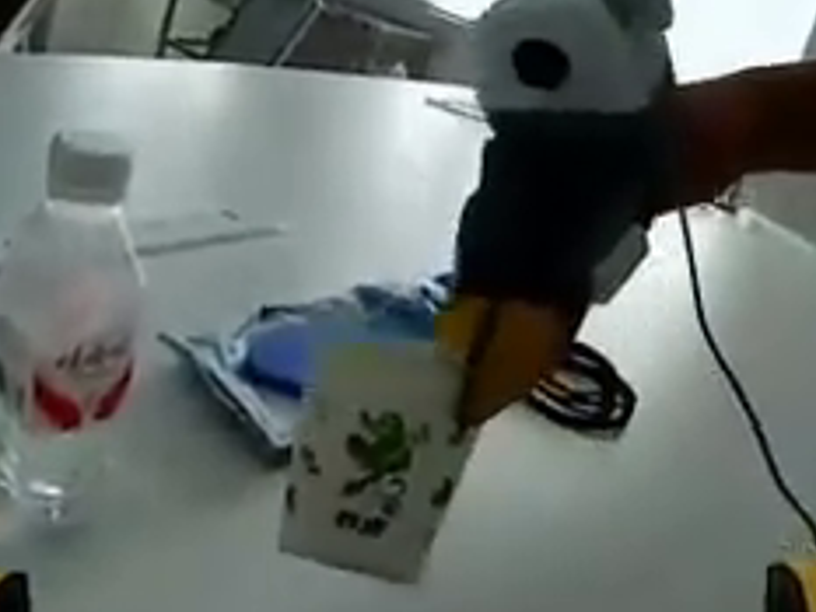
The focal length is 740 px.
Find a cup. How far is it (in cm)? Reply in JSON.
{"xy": [372, 459], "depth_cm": 24.3}
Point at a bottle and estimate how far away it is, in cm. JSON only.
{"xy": [68, 333], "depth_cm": 25.4}
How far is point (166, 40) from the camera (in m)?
3.260
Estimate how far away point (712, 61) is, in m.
2.359
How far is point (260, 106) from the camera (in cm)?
113.0
